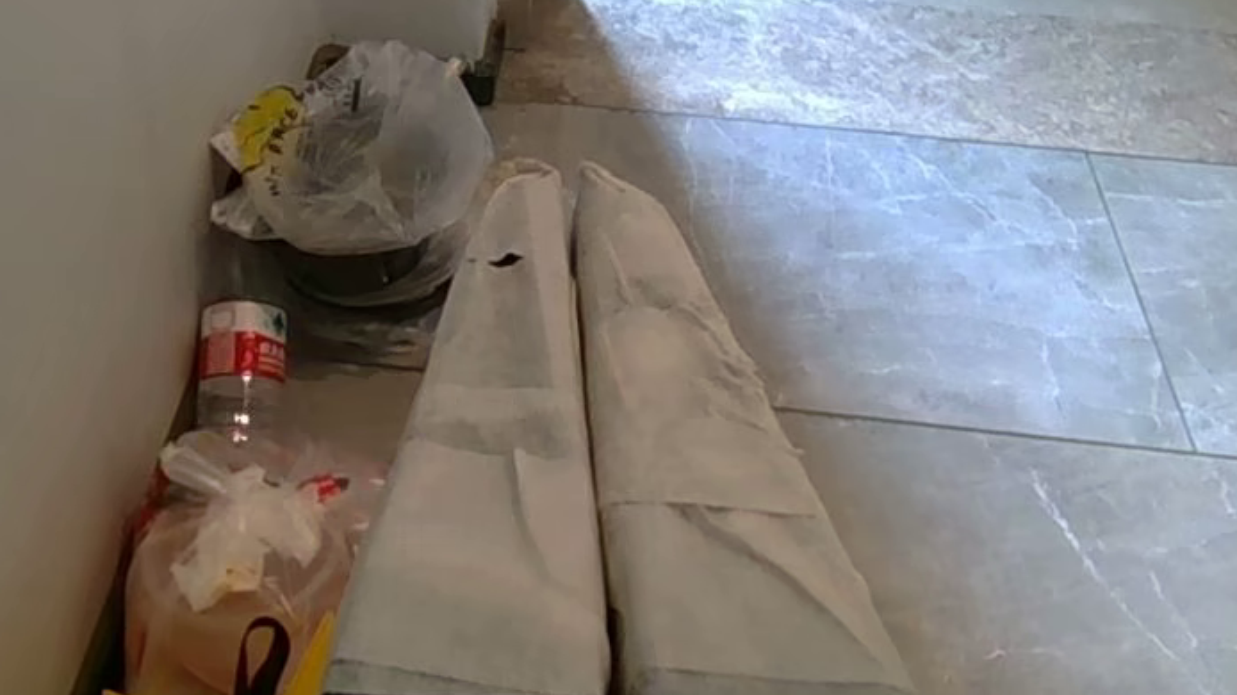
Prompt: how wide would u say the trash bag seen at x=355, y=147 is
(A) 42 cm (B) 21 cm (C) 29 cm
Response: B

